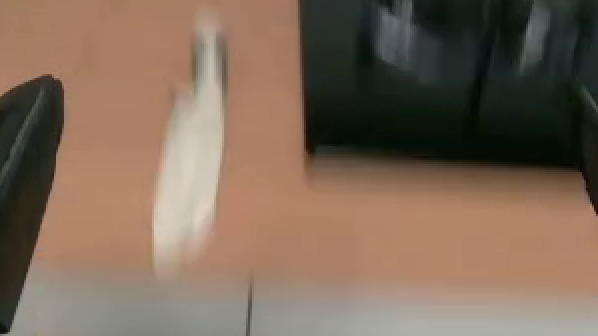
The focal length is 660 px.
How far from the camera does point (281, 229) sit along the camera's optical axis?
415 millimetres

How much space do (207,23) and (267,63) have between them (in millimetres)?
87

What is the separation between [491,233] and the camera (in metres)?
0.431

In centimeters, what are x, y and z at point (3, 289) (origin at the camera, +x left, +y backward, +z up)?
(4.2, -9.2, -1.7)

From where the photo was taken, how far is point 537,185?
46.8 centimetres

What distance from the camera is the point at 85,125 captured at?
0.471m

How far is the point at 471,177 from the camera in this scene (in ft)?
1.537

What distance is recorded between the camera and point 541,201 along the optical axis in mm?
456

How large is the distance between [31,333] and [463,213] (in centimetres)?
29.3

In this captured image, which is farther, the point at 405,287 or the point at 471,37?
the point at 471,37

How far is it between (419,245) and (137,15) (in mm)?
350

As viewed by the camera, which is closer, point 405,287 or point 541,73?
point 405,287

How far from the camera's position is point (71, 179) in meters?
0.428

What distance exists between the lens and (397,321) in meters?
0.412

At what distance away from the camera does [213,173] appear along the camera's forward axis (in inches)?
17.32

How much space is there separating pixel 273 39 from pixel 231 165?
7.03 inches

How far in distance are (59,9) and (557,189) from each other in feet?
1.504

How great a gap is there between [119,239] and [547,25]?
1.418 feet

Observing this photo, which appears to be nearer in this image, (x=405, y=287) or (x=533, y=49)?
(x=405, y=287)

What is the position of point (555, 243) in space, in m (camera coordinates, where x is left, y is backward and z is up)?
(-0.163, -0.431, -0.047)

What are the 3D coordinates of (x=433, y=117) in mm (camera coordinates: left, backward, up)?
(-104, -516, 41)
